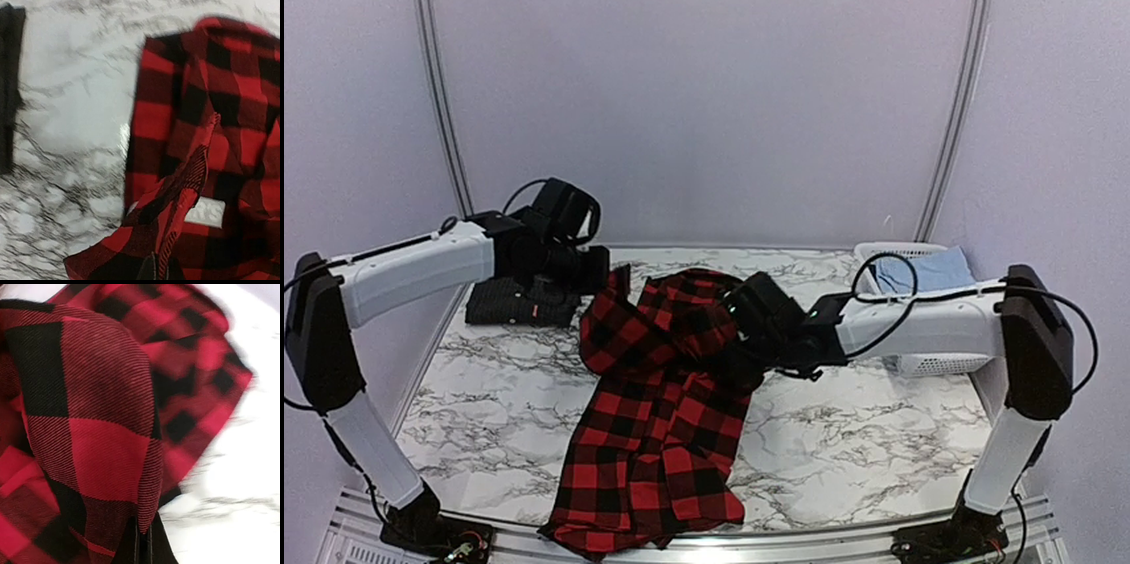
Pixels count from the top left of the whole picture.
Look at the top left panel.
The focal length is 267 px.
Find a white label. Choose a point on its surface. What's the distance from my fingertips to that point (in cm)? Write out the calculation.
Where the fingertips would meet: at (162, 268), depth ≈ 9.3 cm
White label: at (206, 213), depth ≈ 26.7 cm
Forward = object depth - fingertip depth = 26.7 - 9.3 = 17.4 cm
Right of the fingertips ≈ 4.8 cm
Down from the fingertips ≈ 3.4 cm
Distance = sqrt(forward^2 + right^2 + down^2) = sqrt(17.4^2 + 4.8^2 + 3.4^2) = 18.4 cm
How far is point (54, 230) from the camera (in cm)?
23.8
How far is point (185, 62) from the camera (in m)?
0.289
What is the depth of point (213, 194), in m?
0.271
